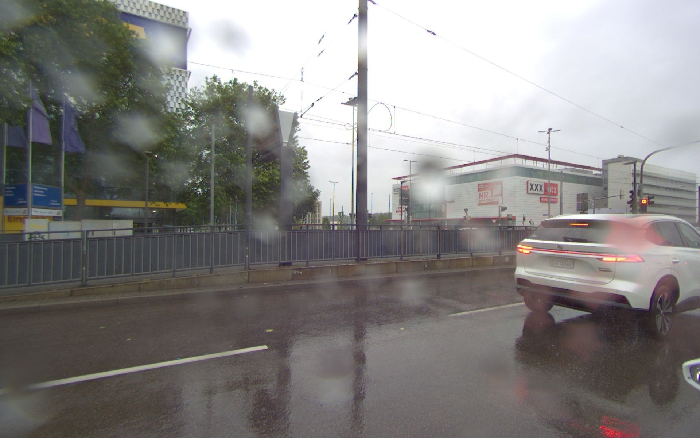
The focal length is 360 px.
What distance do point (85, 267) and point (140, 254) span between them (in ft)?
2.84

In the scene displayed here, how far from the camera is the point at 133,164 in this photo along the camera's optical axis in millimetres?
35593

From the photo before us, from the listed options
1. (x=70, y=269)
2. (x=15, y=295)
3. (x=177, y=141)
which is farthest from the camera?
(x=177, y=141)

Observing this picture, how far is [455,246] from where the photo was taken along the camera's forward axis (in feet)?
36.6

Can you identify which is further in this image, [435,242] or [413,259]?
[435,242]

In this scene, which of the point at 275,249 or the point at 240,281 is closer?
the point at 240,281

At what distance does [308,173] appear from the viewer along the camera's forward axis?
1636 inches

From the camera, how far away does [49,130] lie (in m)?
31.3

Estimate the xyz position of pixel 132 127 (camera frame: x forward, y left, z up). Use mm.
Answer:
(30075, 18480, 7557)

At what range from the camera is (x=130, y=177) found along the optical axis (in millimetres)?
35868

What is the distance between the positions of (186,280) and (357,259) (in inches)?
159

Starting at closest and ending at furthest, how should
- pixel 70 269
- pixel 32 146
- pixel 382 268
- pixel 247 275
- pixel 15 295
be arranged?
1. pixel 15 295
2. pixel 70 269
3. pixel 247 275
4. pixel 382 268
5. pixel 32 146

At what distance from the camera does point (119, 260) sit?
6.62m

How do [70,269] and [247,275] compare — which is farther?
[247,275]

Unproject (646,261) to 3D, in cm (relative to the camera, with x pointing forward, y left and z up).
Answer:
(453, -371, -48)

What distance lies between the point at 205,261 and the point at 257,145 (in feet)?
11.6

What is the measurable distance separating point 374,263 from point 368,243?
53 centimetres

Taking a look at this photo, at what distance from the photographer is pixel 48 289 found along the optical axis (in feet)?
19.6

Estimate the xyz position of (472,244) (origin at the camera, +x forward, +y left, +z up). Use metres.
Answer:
(11.49, -3.83, -0.69)

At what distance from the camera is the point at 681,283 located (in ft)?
16.7

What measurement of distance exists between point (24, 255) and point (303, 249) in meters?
4.95

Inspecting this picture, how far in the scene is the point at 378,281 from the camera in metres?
8.79

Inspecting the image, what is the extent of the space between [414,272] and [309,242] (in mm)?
2892
